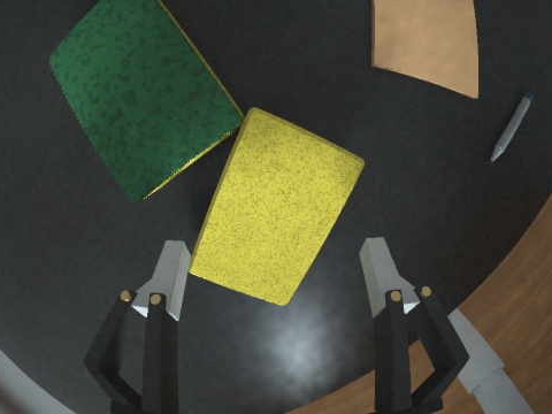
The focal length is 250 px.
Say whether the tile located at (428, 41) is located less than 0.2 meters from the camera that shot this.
Yes
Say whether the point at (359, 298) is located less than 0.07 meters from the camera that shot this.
No
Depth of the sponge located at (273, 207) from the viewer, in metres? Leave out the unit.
0.12
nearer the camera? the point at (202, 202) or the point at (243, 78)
point at (243, 78)
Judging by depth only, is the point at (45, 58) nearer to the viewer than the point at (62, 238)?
Yes
